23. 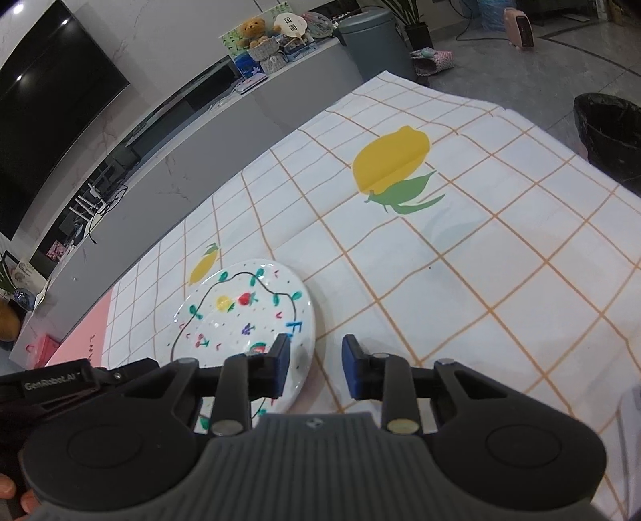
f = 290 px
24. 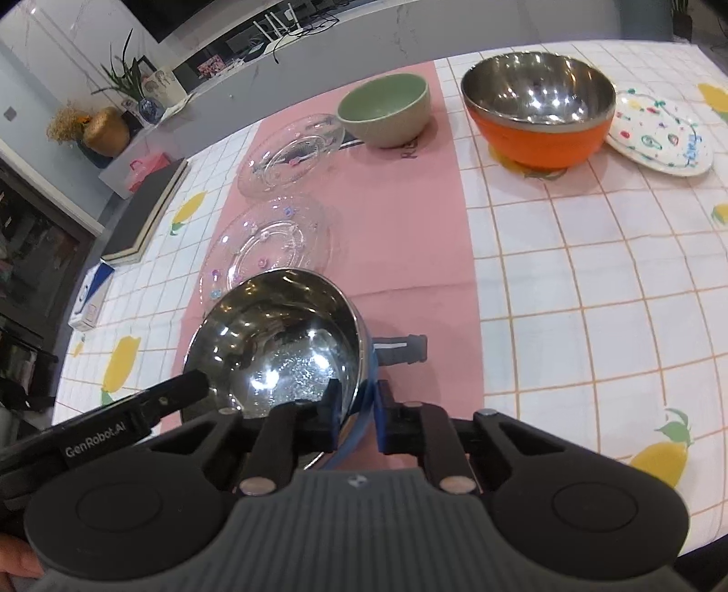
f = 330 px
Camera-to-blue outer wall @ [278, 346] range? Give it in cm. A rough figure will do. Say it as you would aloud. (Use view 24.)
Twenty centimetres

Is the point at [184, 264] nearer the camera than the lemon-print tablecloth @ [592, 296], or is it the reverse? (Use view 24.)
The lemon-print tablecloth @ [592, 296]

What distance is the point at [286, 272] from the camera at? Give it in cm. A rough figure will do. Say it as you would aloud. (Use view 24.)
Nineteen centimetres

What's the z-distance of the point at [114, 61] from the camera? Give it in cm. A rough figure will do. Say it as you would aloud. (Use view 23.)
Ninety-three centimetres

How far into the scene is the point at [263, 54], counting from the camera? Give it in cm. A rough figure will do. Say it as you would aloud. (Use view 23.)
One hundred twelve centimetres

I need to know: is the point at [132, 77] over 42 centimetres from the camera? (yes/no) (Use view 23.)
Yes

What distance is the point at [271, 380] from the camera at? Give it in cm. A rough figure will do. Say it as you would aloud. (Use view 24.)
Twenty centimetres

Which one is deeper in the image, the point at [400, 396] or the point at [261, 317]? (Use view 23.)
The point at [261, 317]

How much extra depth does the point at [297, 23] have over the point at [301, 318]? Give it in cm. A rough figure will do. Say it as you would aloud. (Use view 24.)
Ninety-seven centimetres

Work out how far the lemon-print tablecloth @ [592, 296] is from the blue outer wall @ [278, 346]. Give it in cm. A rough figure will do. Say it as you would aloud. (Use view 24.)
Twenty-one centimetres

